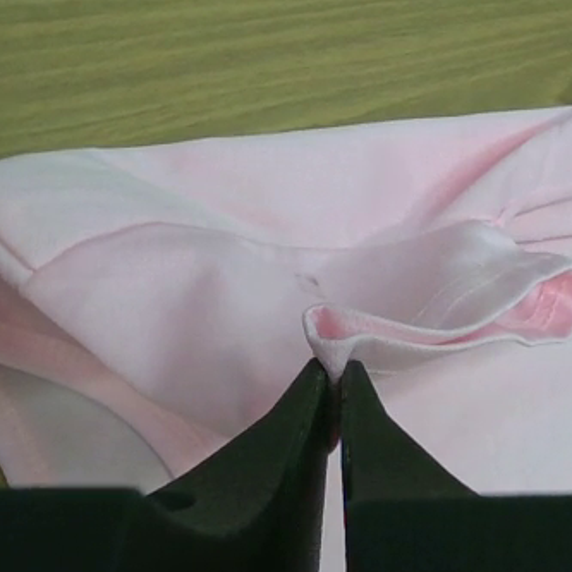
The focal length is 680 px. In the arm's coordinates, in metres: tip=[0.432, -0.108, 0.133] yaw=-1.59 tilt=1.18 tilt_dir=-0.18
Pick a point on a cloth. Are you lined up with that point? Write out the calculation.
Cloth: pixel (122, 303)
Spot straight below the gripper: (234, 416)
Error right in the image ~ -0.043 m
Error up in the image ~ 0.037 m
Image right, in the arm's axes = (cos(yaw), sin(yaw)) = (cos(-1.59), sin(-1.59)) = (-0.019, -1.000)
Image up, in the arm's axes = (-sin(yaw), cos(yaw)) = (1.000, -0.019)
Move = error right * image right + error up * image up = -0.043 * (-0.019, -1.000) + 0.037 * (1.000, -0.019) = (0.038, 0.042) m
Goal = tip + move = (0.432, -0.108) + (0.038, 0.042) = (0.470, -0.066) m
Distance to move = sqrt(0.038**2 + 0.042**2) = 0.057 m
Lined up (within 0.02 m)? 0.057 >= 0.02, so no
